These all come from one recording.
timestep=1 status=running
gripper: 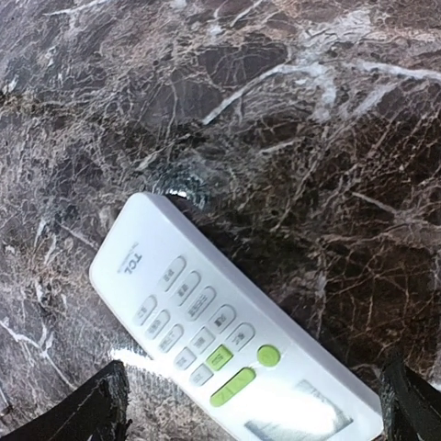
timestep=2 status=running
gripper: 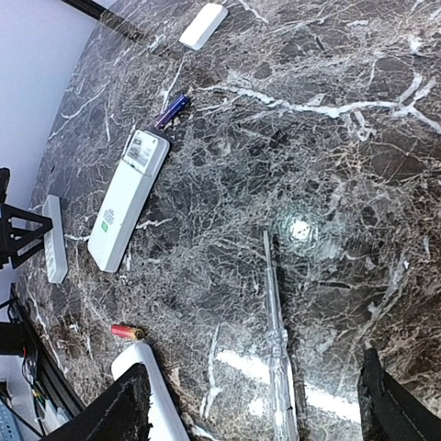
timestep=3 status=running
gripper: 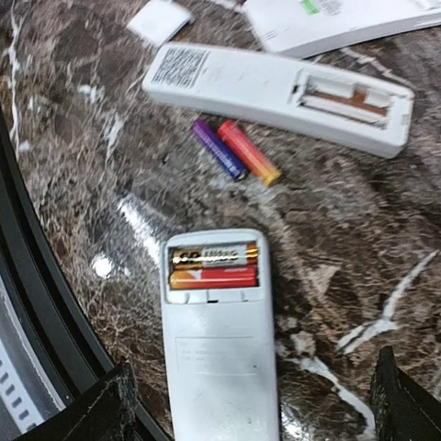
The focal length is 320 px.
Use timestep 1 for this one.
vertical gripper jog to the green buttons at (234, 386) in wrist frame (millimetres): down by 18
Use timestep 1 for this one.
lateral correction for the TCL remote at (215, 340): left
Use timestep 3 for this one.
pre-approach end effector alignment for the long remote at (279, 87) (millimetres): right by 13, then up by 84
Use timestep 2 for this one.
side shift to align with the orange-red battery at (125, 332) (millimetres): left by 111
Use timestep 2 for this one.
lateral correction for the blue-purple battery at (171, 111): left
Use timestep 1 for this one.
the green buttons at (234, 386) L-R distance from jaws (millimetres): left by 8
